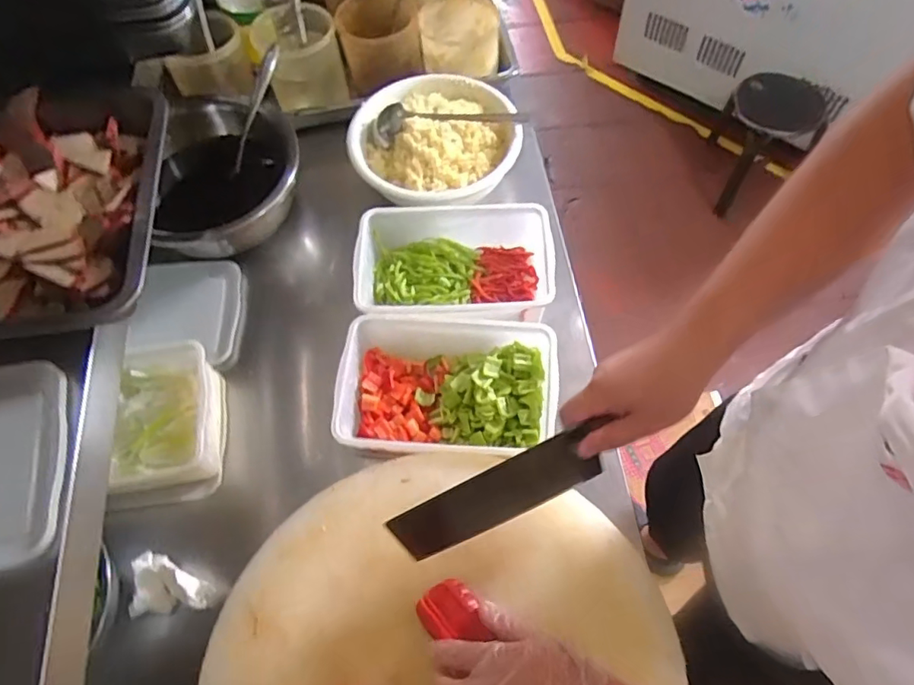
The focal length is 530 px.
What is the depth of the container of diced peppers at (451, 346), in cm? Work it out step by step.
Edge pixels: (335, 381), (559, 390)
Actual span ≈ 27.8 cm
Apparent span = √((559 − 335)² + (390 − 381)²) = 224 px
Depth = focal length × actual span ÷ apparent span = 530 × 27.8 ÷ 224 = 65.8 cm
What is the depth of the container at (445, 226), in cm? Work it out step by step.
Edge pixels: (353, 260), (555, 260)
Actual span ≈ 28.1 cm
Apparent span = 555 − 353 = 202 px
Depth = focal length × actual span ÷ apparent span = 530 × 28.1 ÷ 202 = 73.7 cm
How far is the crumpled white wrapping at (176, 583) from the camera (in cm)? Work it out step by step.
Edge pixels: (132, 589), (215, 590)
Actual span ≈ 9.5 cm
Apparent span = √((215 − 132)² + (590 − 589)²) = 83 px
Depth = focal length × actual span ÷ apparent span = 530 × 9.5 ÷ 83 = 60.7 cm
